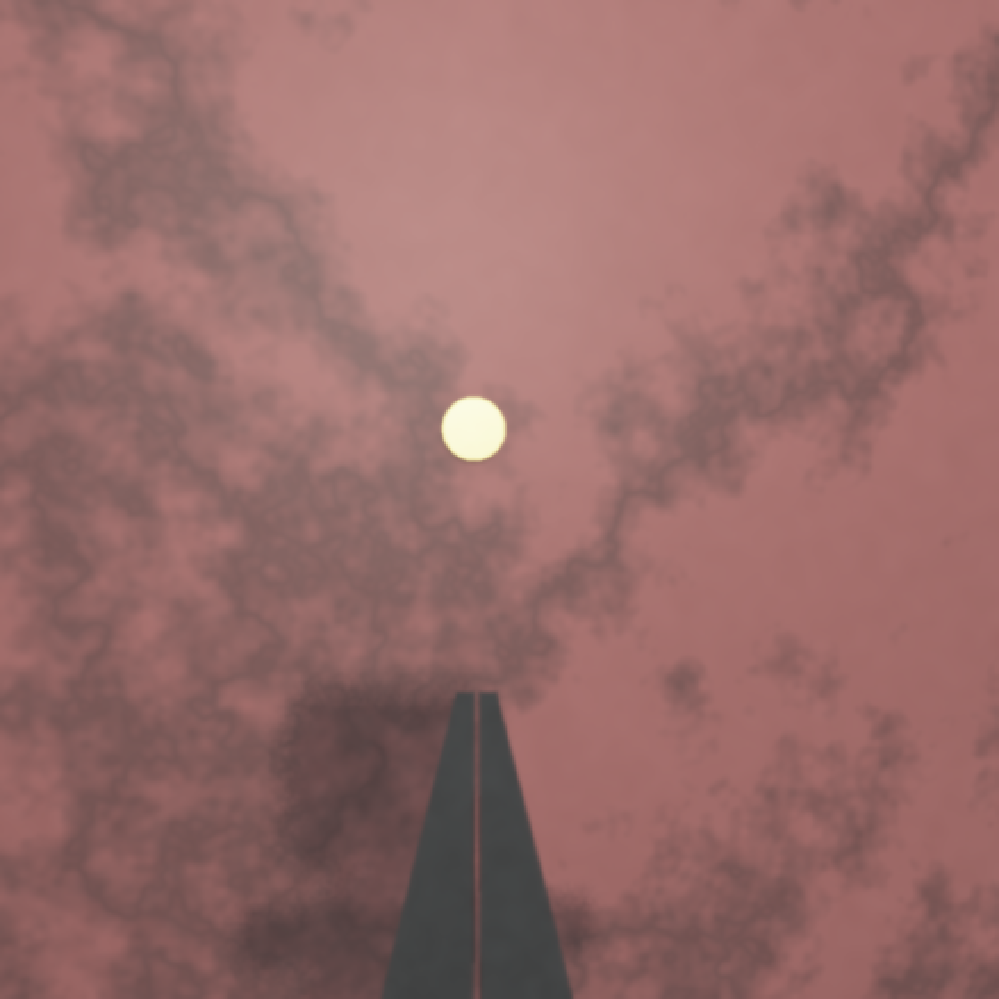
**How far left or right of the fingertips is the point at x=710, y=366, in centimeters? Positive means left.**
-7.6

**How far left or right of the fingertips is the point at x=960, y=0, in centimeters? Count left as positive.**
-16.3

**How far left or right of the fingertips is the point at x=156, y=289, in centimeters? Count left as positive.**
+9.1

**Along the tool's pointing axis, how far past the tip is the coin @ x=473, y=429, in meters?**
0.110

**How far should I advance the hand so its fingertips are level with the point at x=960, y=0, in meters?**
0.187

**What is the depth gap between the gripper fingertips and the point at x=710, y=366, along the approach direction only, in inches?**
5.0

